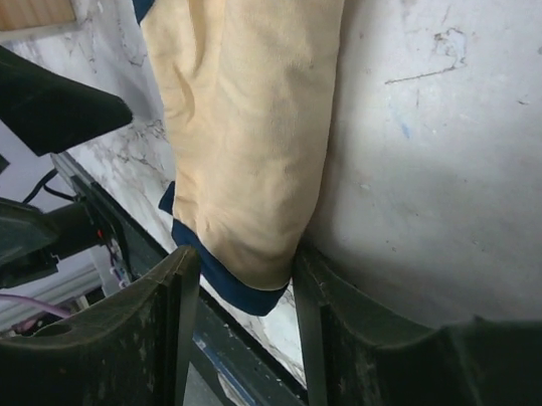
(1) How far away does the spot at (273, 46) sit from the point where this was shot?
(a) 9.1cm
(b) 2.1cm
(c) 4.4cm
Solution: (a) 9.1cm
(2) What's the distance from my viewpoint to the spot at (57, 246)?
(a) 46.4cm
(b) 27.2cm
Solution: (a) 46.4cm
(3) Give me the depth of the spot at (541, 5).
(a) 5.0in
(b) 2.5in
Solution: (b) 2.5in
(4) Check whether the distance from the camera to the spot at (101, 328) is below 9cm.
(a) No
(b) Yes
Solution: (b) Yes
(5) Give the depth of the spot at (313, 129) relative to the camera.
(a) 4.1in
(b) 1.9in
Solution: (a) 4.1in
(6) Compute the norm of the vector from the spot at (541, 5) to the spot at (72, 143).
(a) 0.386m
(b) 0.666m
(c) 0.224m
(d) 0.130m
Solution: (c) 0.224m
